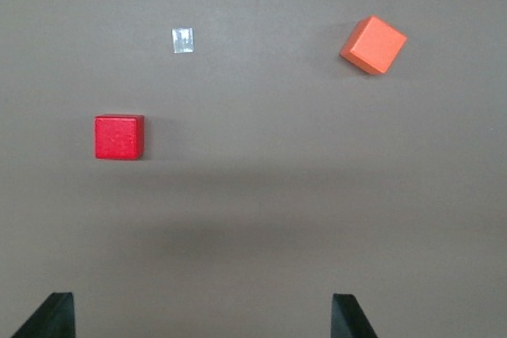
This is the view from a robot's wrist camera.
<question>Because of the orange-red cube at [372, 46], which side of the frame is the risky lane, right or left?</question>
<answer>right</answer>
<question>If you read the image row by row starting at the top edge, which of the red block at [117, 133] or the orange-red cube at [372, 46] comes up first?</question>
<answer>the orange-red cube</answer>
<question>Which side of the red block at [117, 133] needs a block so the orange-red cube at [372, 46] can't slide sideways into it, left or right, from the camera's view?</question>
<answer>right</answer>
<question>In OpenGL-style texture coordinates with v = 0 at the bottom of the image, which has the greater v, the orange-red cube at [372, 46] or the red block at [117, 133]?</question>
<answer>the orange-red cube</answer>
